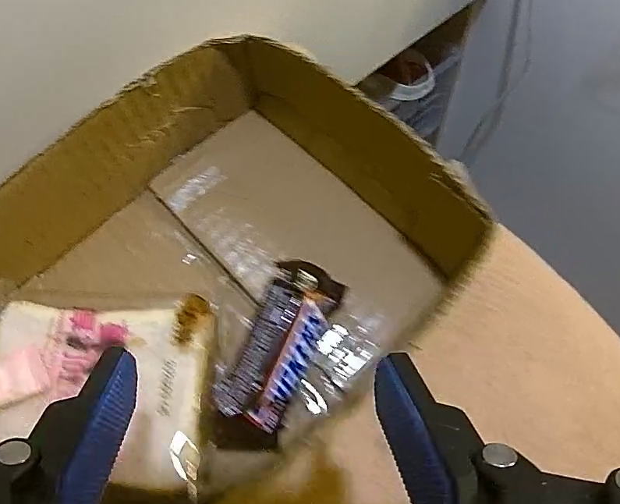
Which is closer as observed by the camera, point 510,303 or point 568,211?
point 510,303

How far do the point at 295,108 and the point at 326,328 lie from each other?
11.8cm

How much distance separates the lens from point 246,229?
9.50 inches

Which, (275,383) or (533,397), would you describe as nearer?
(275,383)

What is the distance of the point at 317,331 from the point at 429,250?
0.237 feet

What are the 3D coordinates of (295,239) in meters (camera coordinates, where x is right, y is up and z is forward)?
(-0.007, 0.006, 0.240)

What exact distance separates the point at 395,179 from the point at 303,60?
7.1cm

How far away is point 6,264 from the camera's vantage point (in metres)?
0.213

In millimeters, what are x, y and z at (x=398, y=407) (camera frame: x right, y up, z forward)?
(20, -35, 102)

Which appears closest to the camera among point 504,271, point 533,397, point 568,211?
point 533,397

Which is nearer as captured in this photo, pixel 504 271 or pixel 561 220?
pixel 504 271

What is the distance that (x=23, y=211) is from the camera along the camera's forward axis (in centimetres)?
20.5

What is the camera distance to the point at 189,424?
6.72 inches

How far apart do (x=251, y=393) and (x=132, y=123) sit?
0.474 ft

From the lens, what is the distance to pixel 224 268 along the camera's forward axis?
0.234 meters

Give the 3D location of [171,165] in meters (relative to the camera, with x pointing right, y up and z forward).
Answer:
(-0.077, 0.048, 0.256)

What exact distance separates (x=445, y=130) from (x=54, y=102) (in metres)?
0.718

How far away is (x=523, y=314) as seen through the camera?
22.3 centimetres

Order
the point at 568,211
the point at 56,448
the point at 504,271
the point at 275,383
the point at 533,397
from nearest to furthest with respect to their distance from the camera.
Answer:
1. the point at 56,448
2. the point at 275,383
3. the point at 533,397
4. the point at 504,271
5. the point at 568,211

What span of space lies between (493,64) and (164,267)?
0.602m

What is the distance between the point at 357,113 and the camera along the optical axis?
0.693ft

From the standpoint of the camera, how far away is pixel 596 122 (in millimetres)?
552

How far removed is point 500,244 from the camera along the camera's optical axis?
0.239 metres
